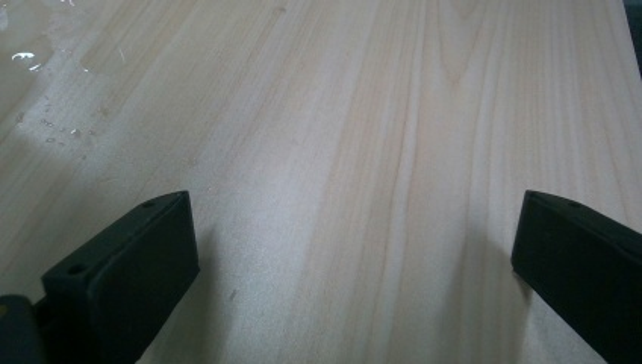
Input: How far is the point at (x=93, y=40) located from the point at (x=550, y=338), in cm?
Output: 19.6 centimetres
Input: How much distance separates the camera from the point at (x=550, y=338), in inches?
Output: 3.5 inches
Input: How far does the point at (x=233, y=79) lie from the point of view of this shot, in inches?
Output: 5.1 inches
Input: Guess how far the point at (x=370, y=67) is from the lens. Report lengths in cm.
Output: 13.3 centimetres
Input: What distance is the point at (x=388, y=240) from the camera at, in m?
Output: 0.100 metres
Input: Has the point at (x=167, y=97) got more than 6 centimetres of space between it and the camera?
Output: Yes
